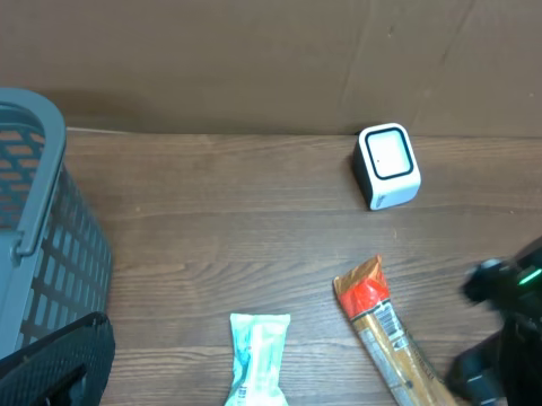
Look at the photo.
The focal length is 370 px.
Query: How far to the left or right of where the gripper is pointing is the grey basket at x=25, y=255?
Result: 226 mm left or so.
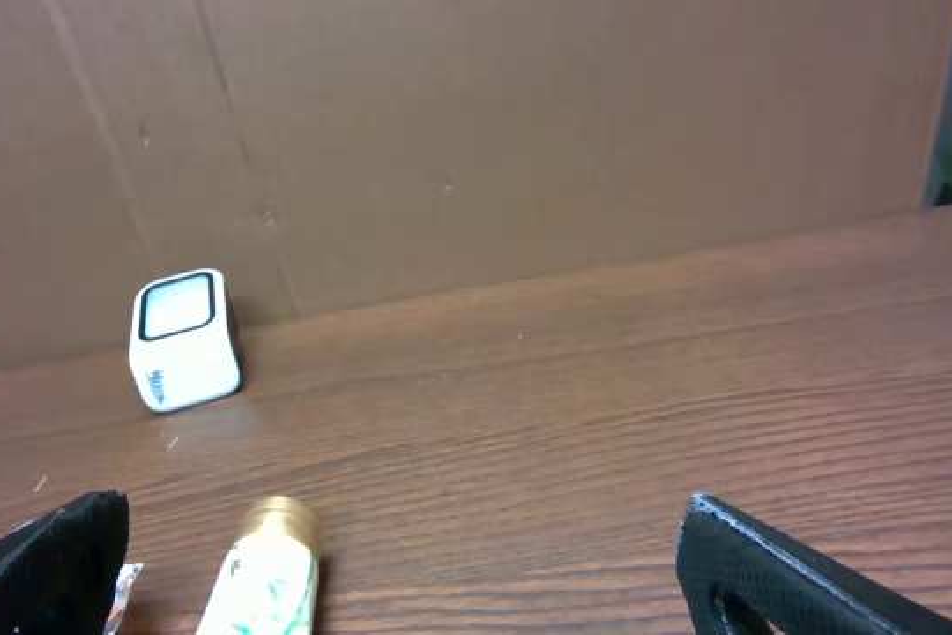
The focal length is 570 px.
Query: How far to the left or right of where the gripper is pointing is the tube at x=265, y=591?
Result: 63 mm left or so.
